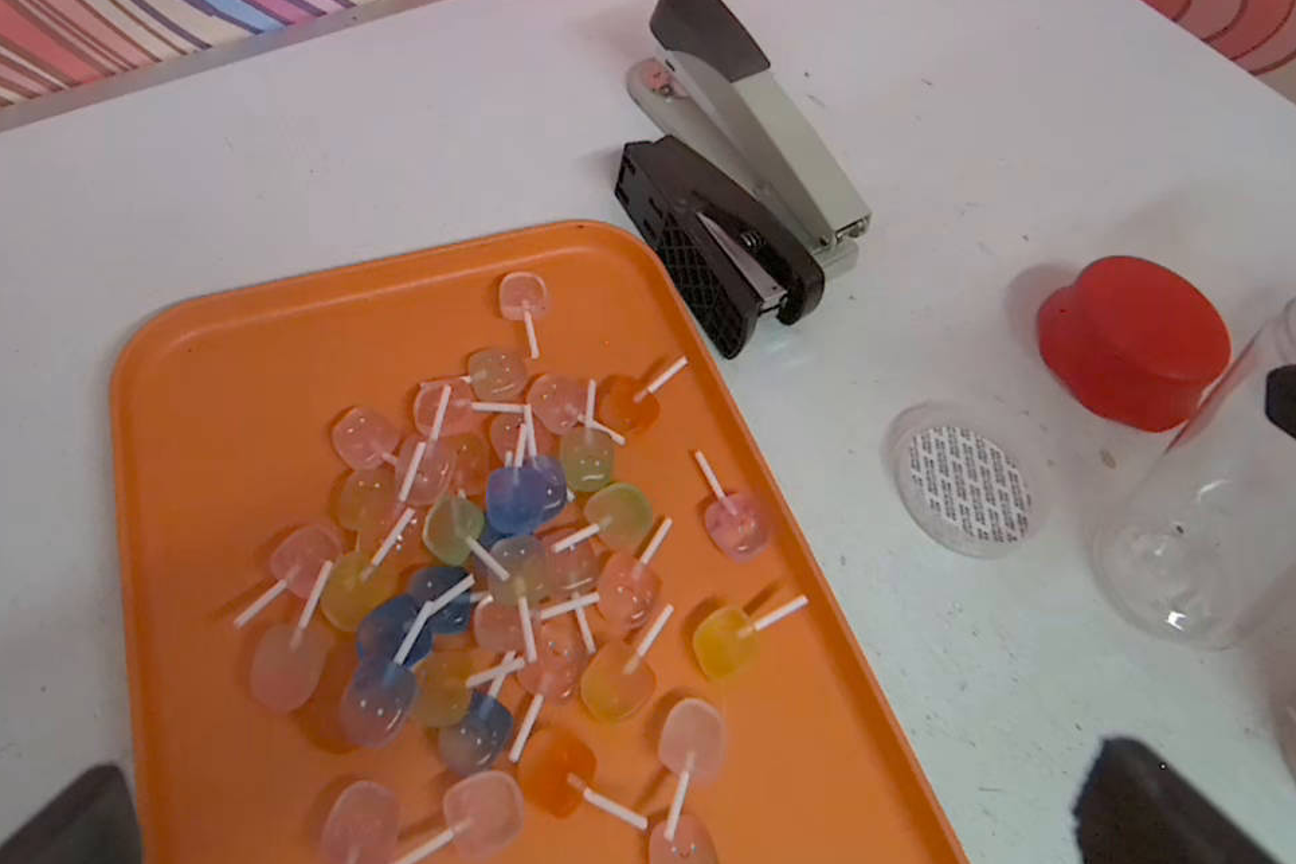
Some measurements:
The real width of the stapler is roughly 90 mm.
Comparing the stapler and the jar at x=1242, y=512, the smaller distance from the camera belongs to the jar.
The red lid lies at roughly 377 mm from the camera.
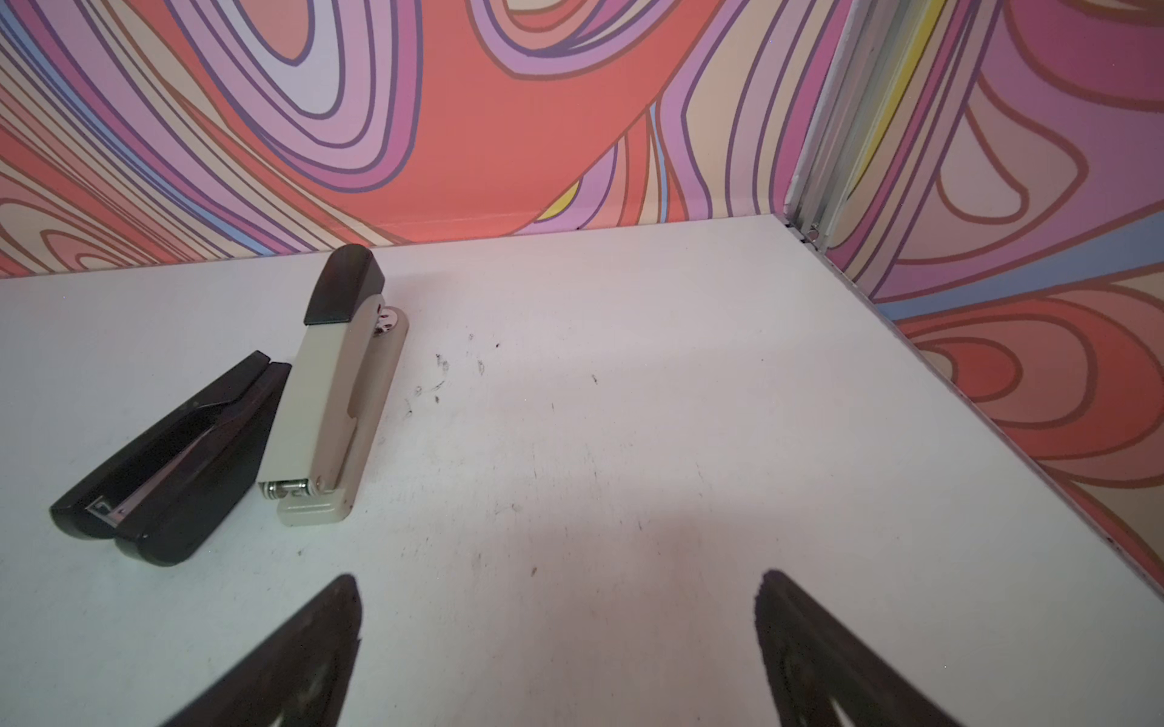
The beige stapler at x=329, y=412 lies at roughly 202 mm from the camera.
